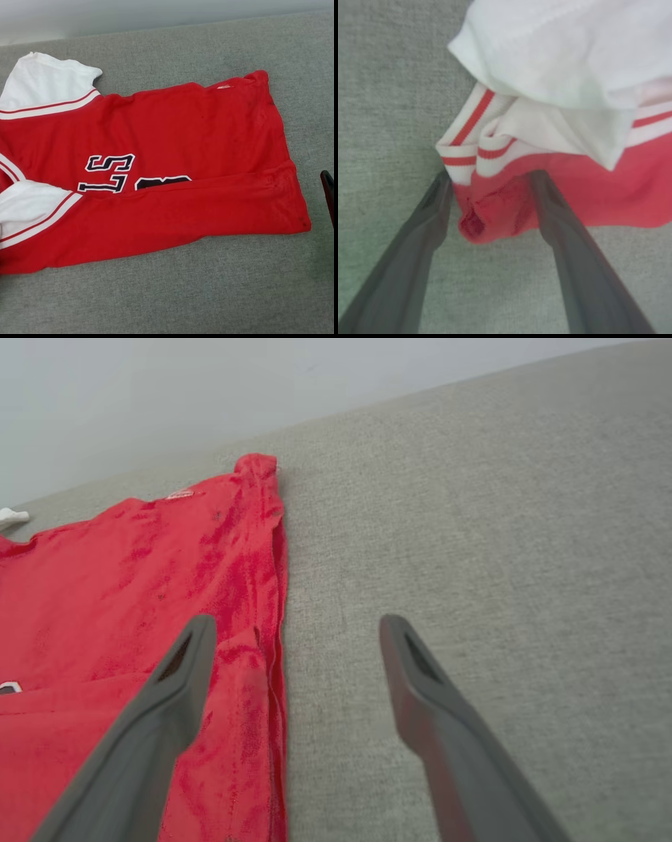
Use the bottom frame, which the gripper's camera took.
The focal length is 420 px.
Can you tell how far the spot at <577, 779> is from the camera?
0.14 meters
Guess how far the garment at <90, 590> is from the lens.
0.24 meters
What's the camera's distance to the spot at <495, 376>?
0.34 meters
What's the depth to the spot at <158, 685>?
0.08 meters
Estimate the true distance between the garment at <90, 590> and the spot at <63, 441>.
0.42 meters
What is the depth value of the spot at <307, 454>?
0.31 meters
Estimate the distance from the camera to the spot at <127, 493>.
0.34 meters
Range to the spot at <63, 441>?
0.53 meters
